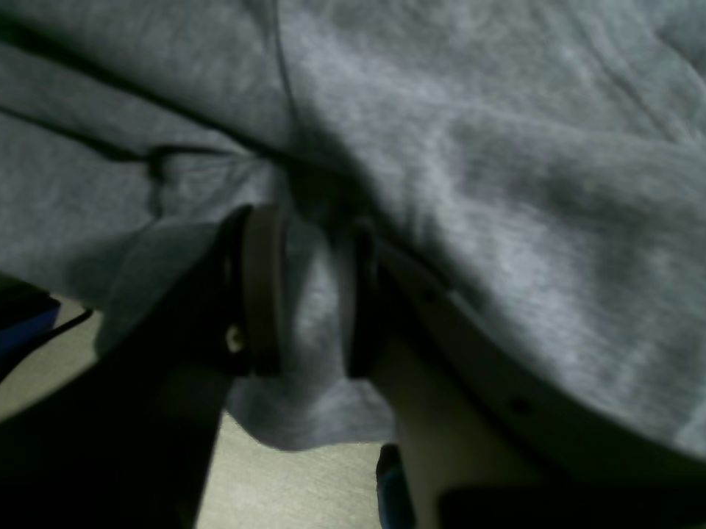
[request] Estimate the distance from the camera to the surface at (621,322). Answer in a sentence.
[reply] I'd say 0.109 m.
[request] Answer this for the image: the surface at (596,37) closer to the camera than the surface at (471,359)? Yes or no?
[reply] No
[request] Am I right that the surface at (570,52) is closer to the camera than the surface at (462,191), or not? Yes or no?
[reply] No
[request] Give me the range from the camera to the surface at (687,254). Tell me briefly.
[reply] 0.104 m.
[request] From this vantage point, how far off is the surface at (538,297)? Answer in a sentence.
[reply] That's 0.106 m.
